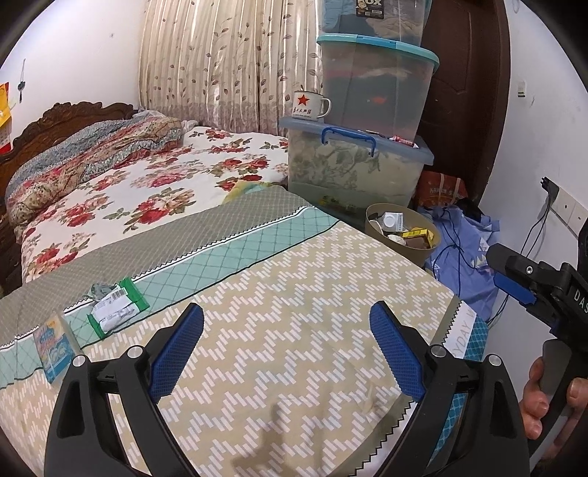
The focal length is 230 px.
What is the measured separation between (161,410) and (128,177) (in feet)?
3.622

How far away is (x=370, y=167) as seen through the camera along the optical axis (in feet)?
1.868

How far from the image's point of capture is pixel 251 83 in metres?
1.152

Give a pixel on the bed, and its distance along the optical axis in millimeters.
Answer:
(294, 323), 266 millimeters

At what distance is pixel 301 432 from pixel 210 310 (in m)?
0.183

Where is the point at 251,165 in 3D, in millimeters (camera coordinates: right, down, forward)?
(-162, -351, 920)

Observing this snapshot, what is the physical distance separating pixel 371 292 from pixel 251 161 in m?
0.862

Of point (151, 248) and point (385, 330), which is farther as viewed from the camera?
point (151, 248)

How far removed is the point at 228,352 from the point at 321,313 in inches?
5.00

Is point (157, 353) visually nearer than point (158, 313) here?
Yes

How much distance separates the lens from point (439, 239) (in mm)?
483

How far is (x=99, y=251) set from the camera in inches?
13.41

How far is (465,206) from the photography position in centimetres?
84.0

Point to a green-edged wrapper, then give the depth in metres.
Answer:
[116, 312], 0.226 metres

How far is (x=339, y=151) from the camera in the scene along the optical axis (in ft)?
1.923

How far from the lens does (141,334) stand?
22.2 centimetres

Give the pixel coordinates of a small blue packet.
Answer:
[55, 347]

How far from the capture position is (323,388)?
0.200 m

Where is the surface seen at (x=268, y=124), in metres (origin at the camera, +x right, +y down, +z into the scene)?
(-0.132, -0.796, 1.308)

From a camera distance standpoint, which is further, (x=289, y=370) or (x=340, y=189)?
(x=340, y=189)
